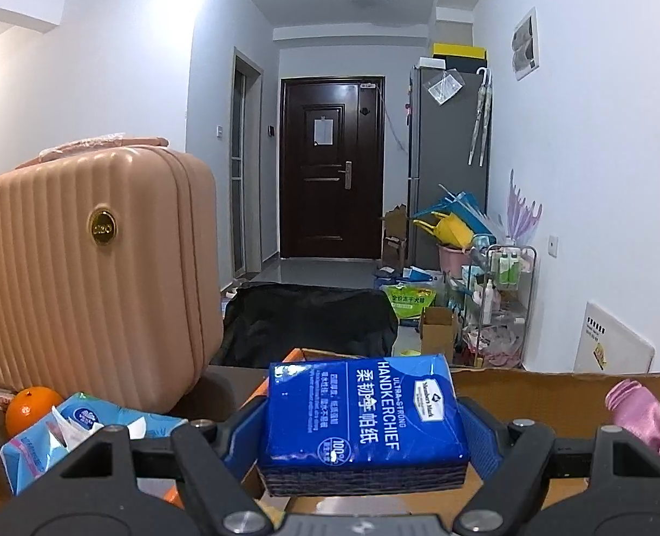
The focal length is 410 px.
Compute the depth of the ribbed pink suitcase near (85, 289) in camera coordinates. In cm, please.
About 28.1 cm.
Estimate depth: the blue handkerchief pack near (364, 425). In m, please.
The depth is 0.125 m.
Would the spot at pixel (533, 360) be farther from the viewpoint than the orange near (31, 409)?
yep
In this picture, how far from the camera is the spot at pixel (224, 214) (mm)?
About 3195 mm.
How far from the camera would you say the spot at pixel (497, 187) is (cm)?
About 237.6 cm.
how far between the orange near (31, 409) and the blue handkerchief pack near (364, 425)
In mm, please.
Somewhere around 285 mm.
